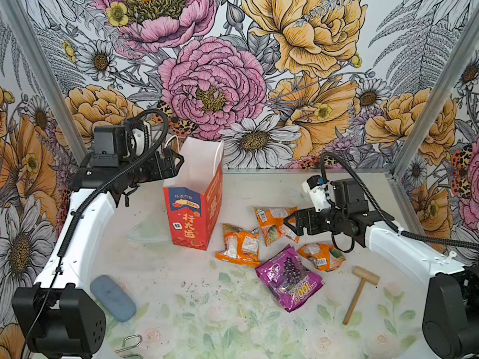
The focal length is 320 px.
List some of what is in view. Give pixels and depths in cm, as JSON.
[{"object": "blue grey oval sponge", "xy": [123, 308], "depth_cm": 87.9}, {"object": "wooden mallet", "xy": [366, 276], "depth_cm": 94.2}]
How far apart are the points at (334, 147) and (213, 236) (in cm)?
56.5
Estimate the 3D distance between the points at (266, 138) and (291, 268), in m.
0.502
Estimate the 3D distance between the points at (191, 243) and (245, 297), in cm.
23.1
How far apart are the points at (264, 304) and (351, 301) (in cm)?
24.5
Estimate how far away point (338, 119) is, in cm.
110.3
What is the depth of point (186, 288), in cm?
93.7
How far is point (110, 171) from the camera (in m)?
0.577
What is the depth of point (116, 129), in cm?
62.1
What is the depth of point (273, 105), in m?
1.060
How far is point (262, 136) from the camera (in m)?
1.155
